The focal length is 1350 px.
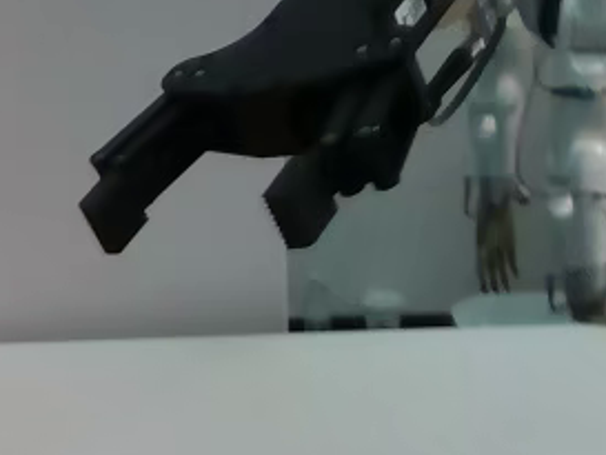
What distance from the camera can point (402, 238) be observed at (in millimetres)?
2863

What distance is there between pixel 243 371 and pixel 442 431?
13.6 centimetres

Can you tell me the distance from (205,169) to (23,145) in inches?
4.49

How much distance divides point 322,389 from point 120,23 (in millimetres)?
254

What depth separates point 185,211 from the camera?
2.786 ft

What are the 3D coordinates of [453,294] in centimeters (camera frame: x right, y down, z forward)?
(31.4, 14.2, 290.7)

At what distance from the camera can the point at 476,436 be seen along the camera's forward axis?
0.68 m

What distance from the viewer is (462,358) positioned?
0.79 metres

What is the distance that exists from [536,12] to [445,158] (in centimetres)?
76.1

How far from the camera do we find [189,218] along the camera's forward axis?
2.789 ft

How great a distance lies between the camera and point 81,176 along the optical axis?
836mm

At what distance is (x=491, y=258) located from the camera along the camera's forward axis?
2.51 m

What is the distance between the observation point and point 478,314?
2.33m

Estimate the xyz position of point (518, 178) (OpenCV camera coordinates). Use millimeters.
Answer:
(369, -82, 2438)

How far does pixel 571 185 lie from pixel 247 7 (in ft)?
3.74

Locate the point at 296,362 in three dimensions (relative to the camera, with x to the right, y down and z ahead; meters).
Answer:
(-0.003, 0.079, 0.788)

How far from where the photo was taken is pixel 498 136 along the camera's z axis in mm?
2438

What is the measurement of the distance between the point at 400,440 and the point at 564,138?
1265 mm
